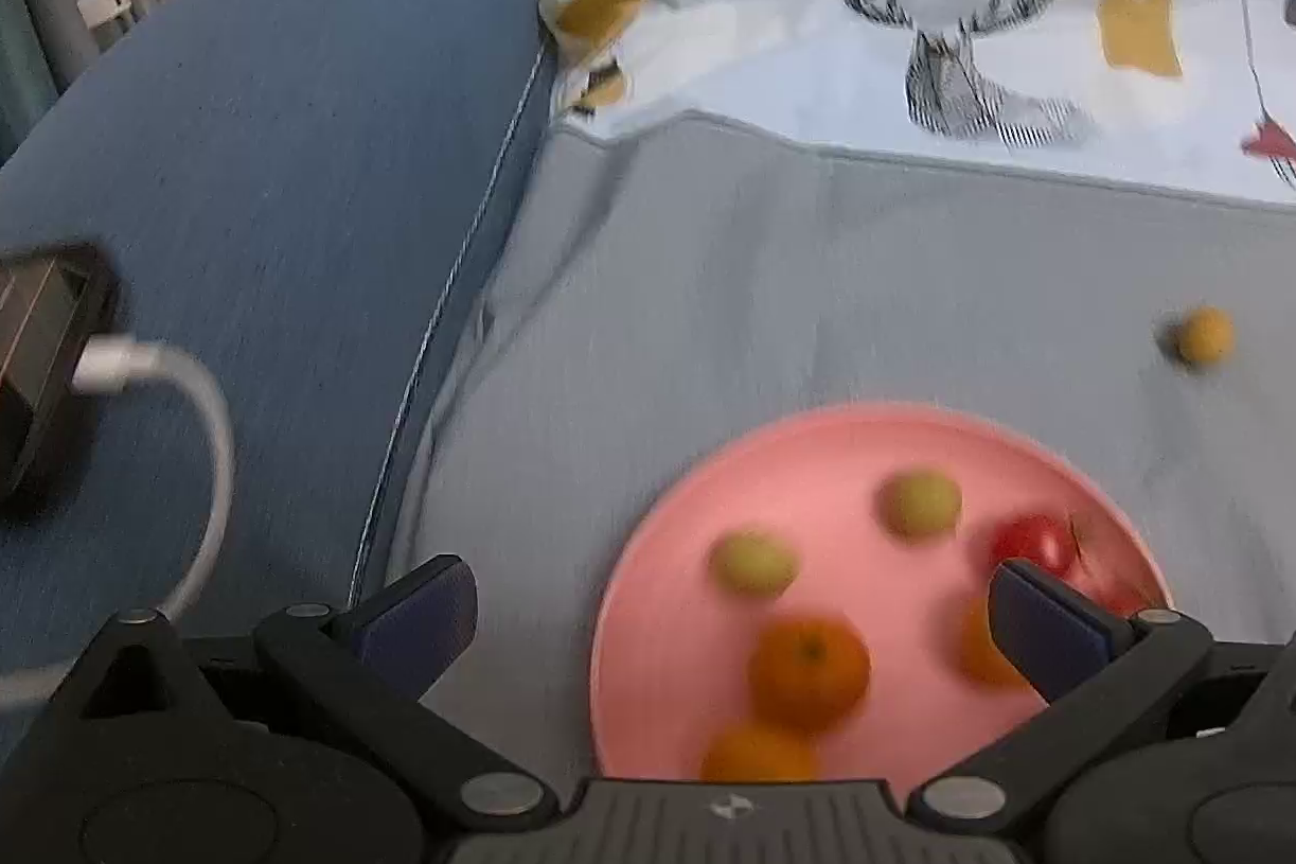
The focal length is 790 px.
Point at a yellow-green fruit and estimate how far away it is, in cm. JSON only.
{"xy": [920, 505], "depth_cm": 27.5}
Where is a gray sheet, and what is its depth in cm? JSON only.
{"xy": [696, 280], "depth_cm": 35.6}
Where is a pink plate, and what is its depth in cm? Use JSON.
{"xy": [673, 638], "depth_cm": 24.8}
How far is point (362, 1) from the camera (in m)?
0.285
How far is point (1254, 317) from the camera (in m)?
0.352
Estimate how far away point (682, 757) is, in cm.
22.3
